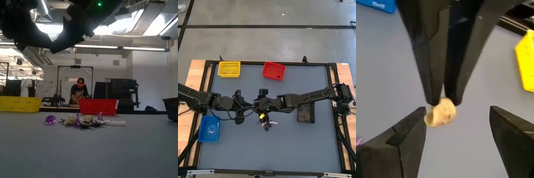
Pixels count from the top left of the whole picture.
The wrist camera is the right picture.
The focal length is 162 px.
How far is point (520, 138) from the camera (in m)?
0.070
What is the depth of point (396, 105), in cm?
24.7
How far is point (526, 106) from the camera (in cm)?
36.4
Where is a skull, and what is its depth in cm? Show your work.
Location: (440, 113)
Edge pixels: (429, 126), (452, 103)
Size in pixels = √((452 - 429)² + (126 - 103)²) = 33 px
True size ≈ 1.9 cm
Depth = focal length × true size / size in pixels = 162 × 1.9 / 33 = 9.3 cm
